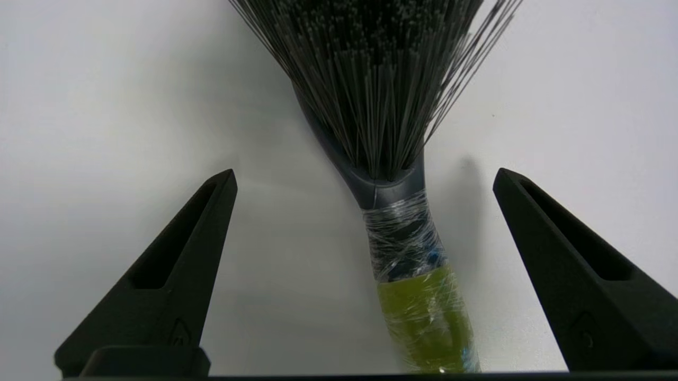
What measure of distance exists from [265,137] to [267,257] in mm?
51

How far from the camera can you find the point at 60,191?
0.143 meters

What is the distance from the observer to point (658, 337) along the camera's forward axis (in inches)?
2.46

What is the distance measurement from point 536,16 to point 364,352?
169 millimetres

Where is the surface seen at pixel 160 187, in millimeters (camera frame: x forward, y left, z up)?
(144, 78, 3)

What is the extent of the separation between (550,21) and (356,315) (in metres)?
0.160

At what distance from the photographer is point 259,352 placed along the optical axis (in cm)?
13.6

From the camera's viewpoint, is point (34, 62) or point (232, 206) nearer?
point (232, 206)

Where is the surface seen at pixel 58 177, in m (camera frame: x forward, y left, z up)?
(0.144, 0.122, 0.008)

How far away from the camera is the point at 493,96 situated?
0.152 meters

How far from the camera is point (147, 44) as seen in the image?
153 millimetres

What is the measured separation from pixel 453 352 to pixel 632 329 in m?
0.057

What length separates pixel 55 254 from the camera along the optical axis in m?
0.140

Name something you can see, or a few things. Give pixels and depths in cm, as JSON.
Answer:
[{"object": "brush", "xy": [394, 211], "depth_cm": 11.3}]

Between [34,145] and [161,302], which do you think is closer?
[161,302]

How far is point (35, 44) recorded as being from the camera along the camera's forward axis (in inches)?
6.00

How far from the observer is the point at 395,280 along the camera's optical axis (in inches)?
4.56
